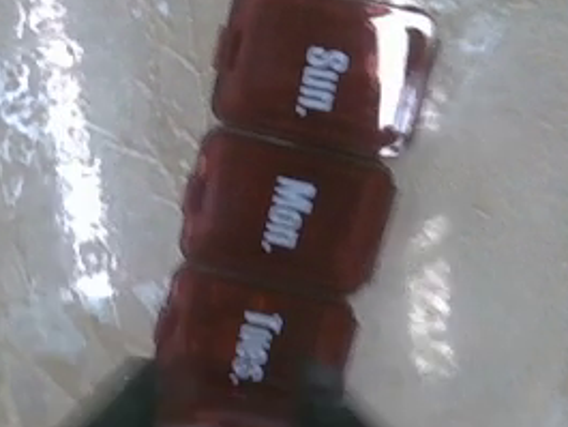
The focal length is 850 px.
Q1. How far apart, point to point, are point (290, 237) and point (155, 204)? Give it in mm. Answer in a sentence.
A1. The segment joining point (290, 237) and point (155, 204) has a length of 40 millimeters.

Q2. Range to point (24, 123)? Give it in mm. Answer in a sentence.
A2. The camera's distance to point (24, 123) comes out to 185 millimeters.

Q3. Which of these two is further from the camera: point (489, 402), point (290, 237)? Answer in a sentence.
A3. Between point (290, 237) and point (489, 402), the one that lies farther from the camera is point (489, 402).

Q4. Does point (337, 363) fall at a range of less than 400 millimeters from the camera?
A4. yes

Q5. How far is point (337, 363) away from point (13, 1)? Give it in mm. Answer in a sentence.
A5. Point (337, 363) and point (13, 1) sit about 102 millimeters from each other.

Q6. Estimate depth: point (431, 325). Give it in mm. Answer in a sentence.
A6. The distance between the lens and point (431, 325) is 195 millimeters.

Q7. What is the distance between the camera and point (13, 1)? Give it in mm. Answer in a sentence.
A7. Relative to the camera, point (13, 1) sits at a depth of 179 millimeters.

